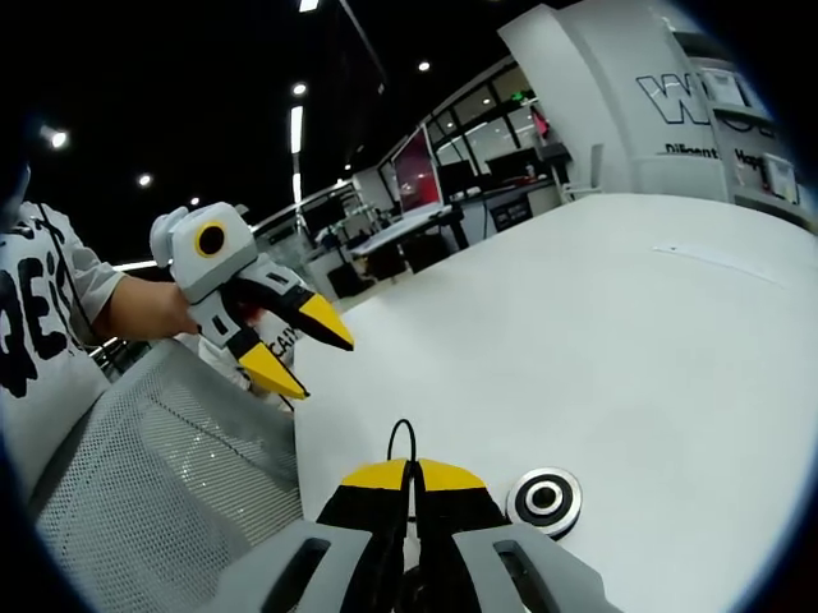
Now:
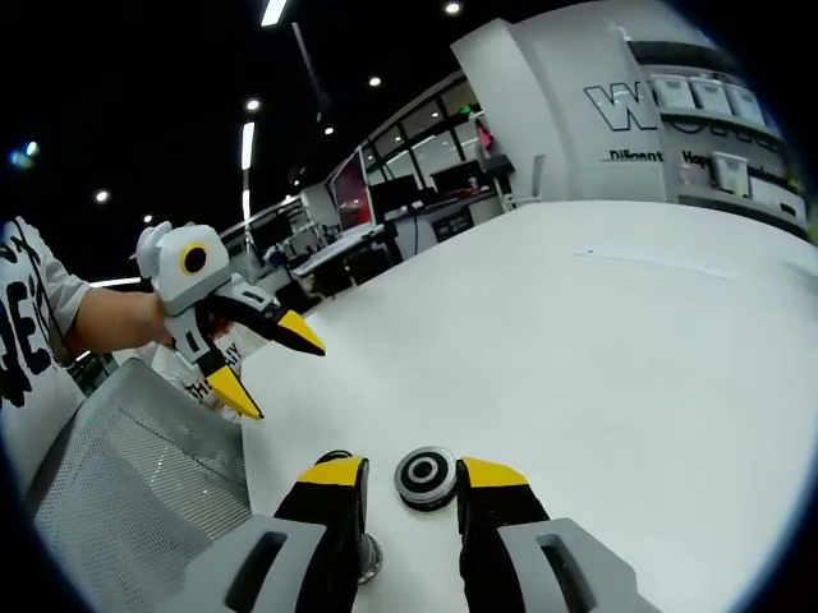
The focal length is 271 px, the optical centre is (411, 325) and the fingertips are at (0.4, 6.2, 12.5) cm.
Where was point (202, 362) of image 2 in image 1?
[232, 344]
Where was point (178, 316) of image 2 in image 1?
[200, 302]
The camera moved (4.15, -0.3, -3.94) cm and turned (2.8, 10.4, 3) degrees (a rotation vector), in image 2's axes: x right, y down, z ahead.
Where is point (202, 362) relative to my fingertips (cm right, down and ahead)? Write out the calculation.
In image 1: (232, 344)
Lens distortion: too large to triangulate
Depth by eye ≈ 16.3 cm
Right of the camera ≈ -16.2 cm
Down from the camera ≈ 2.9 cm
Offset = (right, down, depth) - fingertips = (-16.2, 2.9, 16.3) - (0.4, 6.2, 12.5) = (-16.6, -3.3, 3.8) cm
Is that point where the fingertips would close? no
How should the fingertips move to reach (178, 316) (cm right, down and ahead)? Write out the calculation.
In image 1: (200, 302)
Lens distortion: too large to triangulate
Depth by eye ≈ 17.3 cm
Right of the camera ≈ -20.6 cm
Down from the camera ≈ -0.8 cm
Offset = (right, down, depth) - fingertips = (-20.6, -0.8, 17.3) - (0.4, 6.2, 12.5) = (-21.0, -7.0, 4.8) cm
Is that point where the fingertips would close? no
